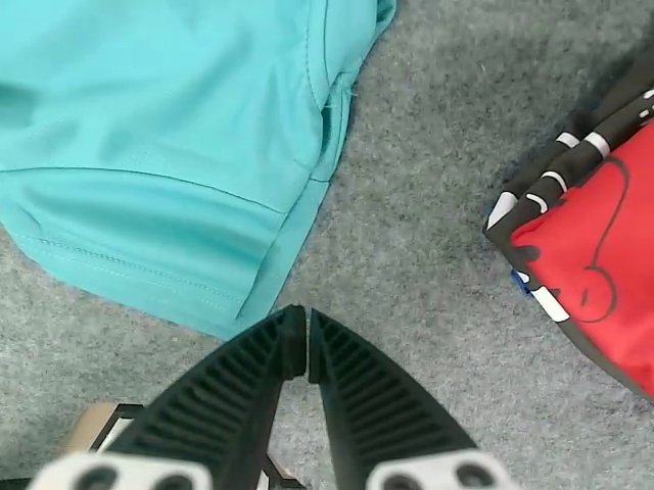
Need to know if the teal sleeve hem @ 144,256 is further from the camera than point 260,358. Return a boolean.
true
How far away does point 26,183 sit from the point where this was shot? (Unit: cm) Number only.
22.1
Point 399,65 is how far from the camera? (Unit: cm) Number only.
21.1
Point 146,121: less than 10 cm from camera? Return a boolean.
false
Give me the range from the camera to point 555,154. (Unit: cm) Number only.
21.0
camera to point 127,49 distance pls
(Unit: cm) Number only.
20.5
